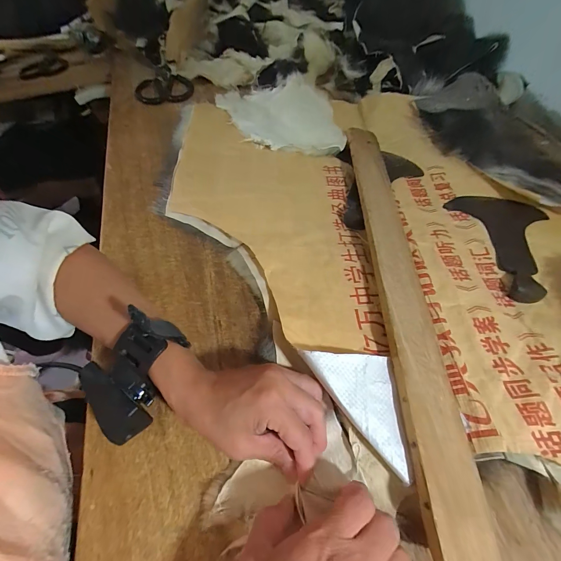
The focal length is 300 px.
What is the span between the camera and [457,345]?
280mm

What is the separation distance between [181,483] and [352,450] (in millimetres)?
137

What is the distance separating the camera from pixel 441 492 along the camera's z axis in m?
0.202

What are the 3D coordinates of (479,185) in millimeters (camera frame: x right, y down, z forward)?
(271, -130, 408)

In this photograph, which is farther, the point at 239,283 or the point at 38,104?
the point at 38,104

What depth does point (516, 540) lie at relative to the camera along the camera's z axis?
209 mm

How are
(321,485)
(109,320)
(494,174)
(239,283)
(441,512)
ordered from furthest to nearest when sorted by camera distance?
(494,174)
(239,283)
(109,320)
(321,485)
(441,512)

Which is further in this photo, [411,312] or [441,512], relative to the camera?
[411,312]

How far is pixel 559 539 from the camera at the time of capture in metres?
0.209

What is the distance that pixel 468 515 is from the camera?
196 mm

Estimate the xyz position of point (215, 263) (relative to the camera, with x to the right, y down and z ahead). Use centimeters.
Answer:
(-7.8, -2.1, 35.9)

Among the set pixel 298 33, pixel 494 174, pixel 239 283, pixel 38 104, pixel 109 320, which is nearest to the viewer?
pixel 109 320

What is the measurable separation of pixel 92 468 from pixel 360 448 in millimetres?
217

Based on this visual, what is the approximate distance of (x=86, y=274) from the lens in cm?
26.7

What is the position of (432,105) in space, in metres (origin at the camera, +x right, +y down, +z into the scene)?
(0.246, -0.284, 0.486)

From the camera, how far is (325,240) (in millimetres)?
359

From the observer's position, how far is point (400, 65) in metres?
0.562

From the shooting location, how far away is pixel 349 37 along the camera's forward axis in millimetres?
603

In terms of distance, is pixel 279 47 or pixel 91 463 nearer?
pixel 91 463

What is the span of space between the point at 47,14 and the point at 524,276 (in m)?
1.403

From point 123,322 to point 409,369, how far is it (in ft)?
0.788

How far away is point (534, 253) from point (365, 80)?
17.55 inches

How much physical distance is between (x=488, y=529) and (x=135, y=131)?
0.665m
